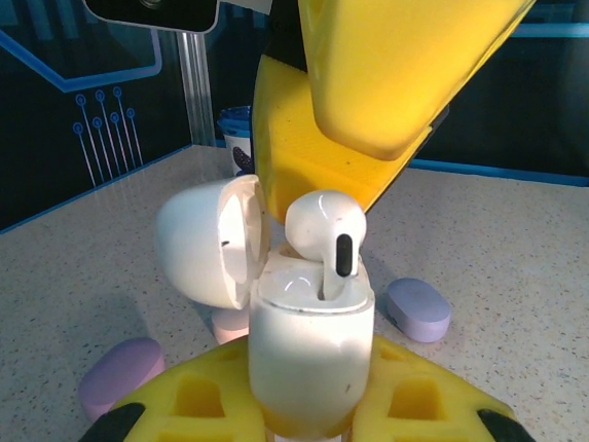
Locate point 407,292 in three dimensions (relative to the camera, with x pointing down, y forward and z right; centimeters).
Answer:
(5.8, 32.5, 9.2)

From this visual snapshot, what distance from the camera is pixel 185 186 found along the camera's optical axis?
616mm

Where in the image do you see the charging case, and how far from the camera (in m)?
(309, 353), 0.056 m

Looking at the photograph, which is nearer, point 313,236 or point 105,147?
point 313,236

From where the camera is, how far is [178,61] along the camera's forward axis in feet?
2.579

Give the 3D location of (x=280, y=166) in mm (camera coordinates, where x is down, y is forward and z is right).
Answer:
(-13, 97, -3)

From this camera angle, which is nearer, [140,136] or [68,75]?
[68,75]

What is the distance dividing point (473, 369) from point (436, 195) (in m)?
0.318

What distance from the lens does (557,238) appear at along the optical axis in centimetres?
44.1

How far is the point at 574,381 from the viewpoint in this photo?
27.0 centimetres

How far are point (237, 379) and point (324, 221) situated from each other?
0.031 meters

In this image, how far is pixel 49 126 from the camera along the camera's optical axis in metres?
0.571

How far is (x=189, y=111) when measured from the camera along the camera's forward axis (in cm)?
83.3

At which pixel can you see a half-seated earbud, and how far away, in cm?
(325, 233), 6.4 cm

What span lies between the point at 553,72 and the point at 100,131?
2.335 feet

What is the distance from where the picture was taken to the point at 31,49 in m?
0.531

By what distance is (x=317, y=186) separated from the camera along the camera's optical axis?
0.313 feet

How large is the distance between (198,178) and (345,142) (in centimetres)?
60.4
